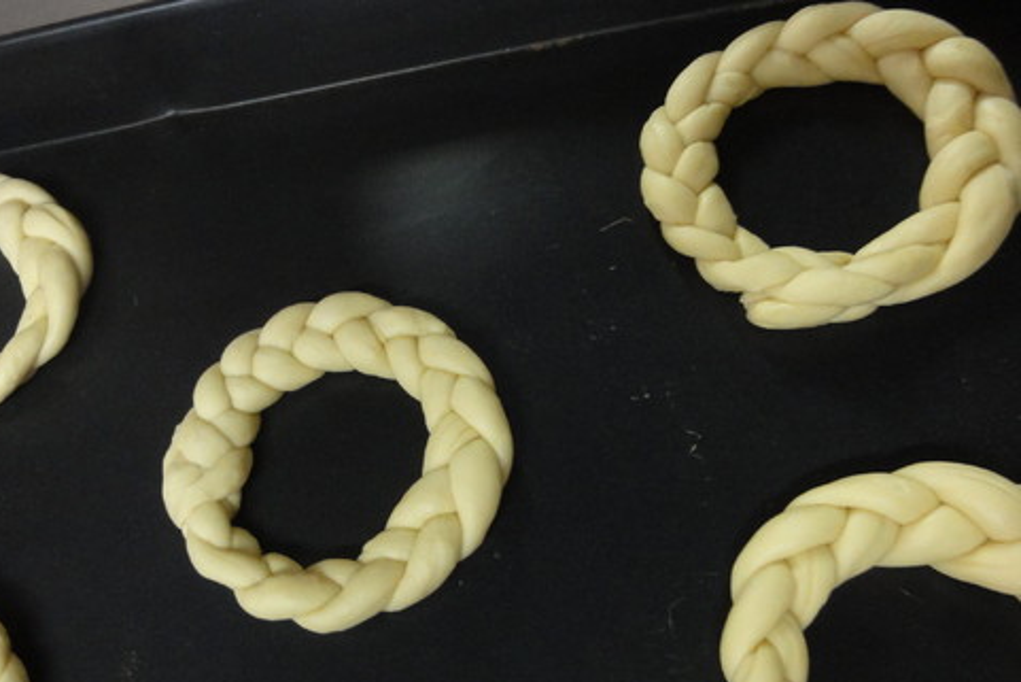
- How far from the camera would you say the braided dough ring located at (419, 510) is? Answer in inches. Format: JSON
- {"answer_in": 19.2}
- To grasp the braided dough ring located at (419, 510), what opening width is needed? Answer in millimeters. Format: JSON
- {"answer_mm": 100}
